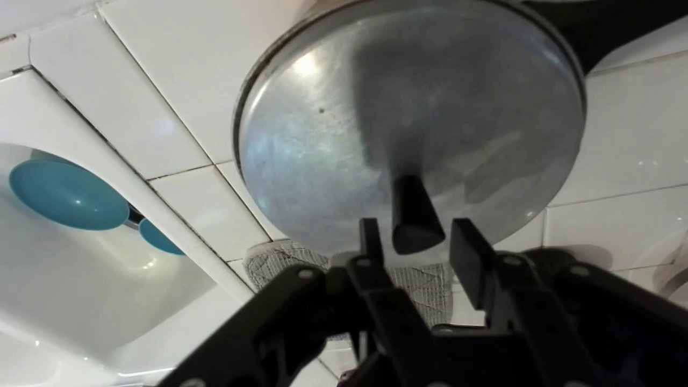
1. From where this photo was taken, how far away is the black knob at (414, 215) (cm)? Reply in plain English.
The z-distance from the camera to the black knob at (414, 215) is 17.3 centimetres.
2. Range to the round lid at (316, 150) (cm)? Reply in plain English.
Looking through the camera, the round lid at (316, 150) is about 18.4 centimetres away.
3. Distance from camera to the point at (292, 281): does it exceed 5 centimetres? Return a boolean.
true
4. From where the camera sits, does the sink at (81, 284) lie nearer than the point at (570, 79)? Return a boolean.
false
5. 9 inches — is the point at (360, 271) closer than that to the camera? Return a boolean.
true
